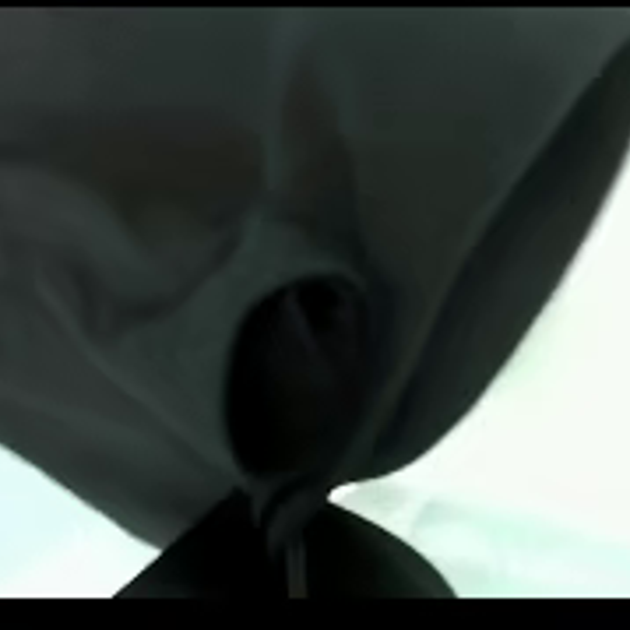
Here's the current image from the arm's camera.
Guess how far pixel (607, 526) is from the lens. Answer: 23.2 centimeters
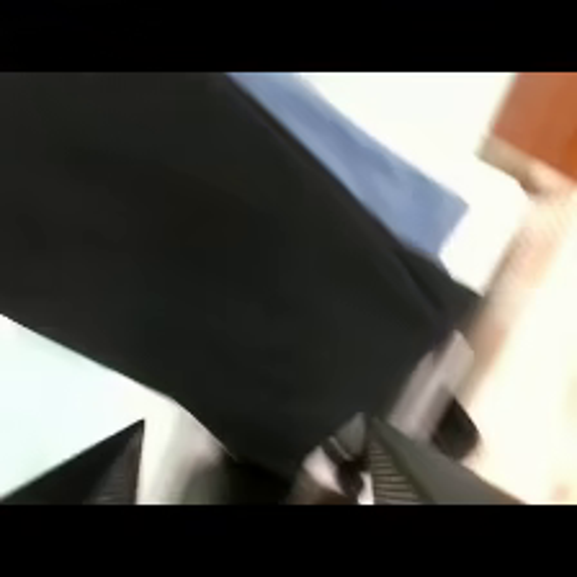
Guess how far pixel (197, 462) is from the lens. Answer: 45.2 centimeters
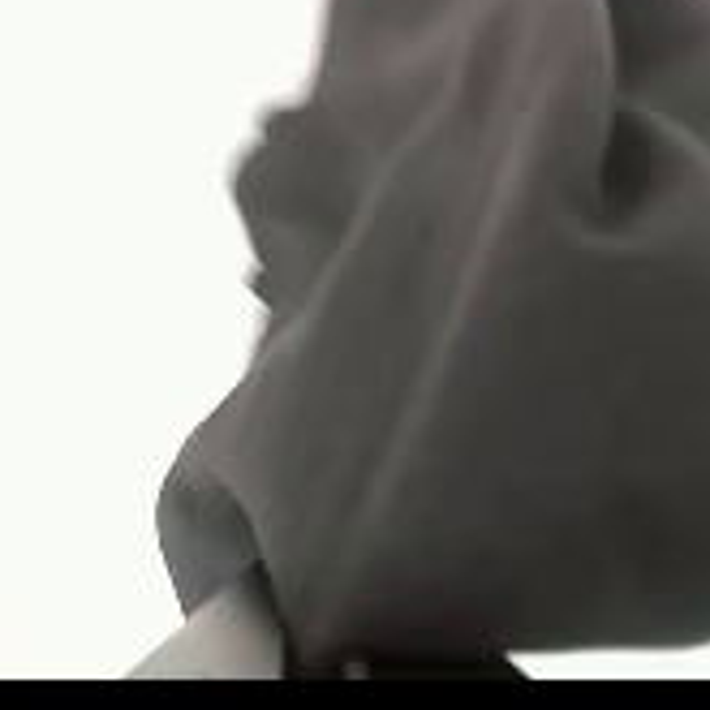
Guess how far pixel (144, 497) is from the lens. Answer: 52.2 centimeters
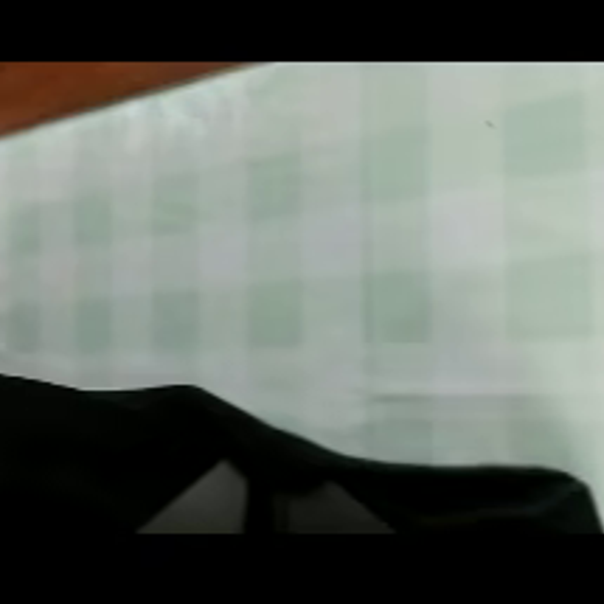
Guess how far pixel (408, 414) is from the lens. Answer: 35.2 centimeters
